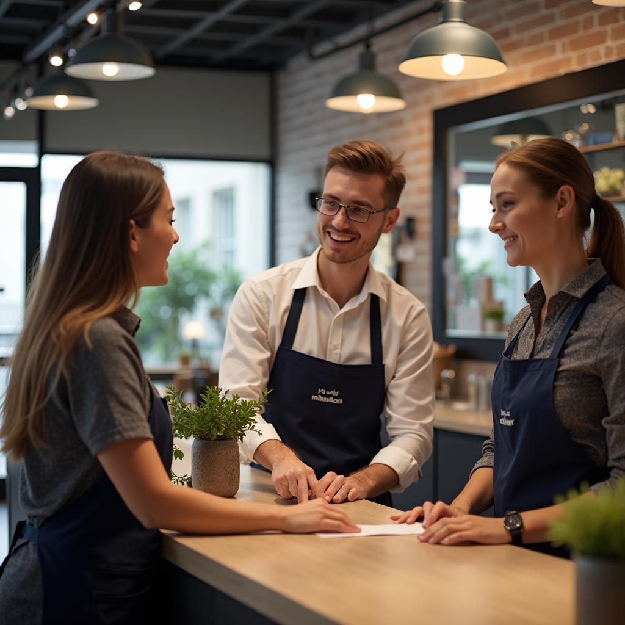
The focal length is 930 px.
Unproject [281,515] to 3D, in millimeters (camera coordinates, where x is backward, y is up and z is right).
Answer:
(-1967, -431, -65)

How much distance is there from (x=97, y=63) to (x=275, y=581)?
3066 mm

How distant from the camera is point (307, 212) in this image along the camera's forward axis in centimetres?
768

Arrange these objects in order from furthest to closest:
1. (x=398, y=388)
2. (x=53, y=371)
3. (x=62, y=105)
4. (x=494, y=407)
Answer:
1. (x=62, y=105)
2. (x=398, y=388)
3. (x=494, y=407)
4. (x=53, y=371)

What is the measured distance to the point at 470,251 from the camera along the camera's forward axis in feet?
18.7

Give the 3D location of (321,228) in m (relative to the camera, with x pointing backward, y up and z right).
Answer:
(-2.80, 0.25, 0.03)

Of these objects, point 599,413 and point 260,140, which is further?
point 260,140

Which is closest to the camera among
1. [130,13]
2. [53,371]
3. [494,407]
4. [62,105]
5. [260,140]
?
[53,371]

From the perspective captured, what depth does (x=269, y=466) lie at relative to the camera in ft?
8.24

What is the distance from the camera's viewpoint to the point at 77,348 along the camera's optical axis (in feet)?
5.76

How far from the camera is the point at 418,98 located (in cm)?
608

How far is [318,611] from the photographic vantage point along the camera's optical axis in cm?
148

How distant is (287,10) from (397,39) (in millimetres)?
915

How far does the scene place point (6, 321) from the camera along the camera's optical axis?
7.47 metres

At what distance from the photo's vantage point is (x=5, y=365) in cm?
211

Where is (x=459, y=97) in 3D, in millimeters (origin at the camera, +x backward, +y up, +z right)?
(-5703, 1325, 908)

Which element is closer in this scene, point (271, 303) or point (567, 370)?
point (567, 370)

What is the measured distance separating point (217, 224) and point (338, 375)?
7434 millimetres

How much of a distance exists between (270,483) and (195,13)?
4.77 metres

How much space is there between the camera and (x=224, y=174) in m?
9.62

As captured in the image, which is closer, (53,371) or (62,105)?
(53,371)

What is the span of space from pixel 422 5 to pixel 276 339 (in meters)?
3.92

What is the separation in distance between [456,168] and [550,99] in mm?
964
